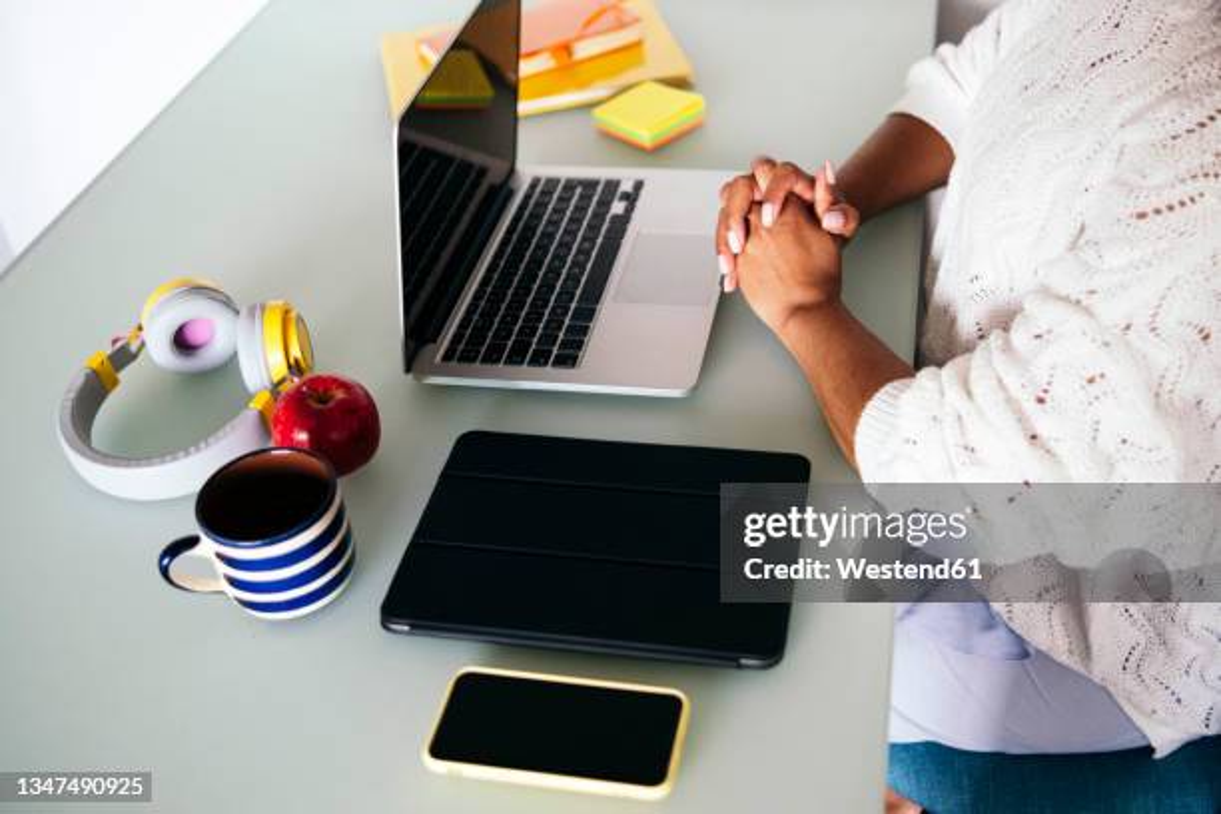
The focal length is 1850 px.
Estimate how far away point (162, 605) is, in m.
1.222
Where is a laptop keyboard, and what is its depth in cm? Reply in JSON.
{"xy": [547, 276], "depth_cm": 145.0}
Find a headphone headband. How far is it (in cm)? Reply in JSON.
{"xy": [162, 338], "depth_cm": 137.4}
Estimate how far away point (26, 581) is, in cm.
124.7
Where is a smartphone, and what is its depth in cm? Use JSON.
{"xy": [559, 733], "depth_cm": 110.2}
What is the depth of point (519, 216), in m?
1.523
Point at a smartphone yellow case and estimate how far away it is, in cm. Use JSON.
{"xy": [561, 779], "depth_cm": 108.1}
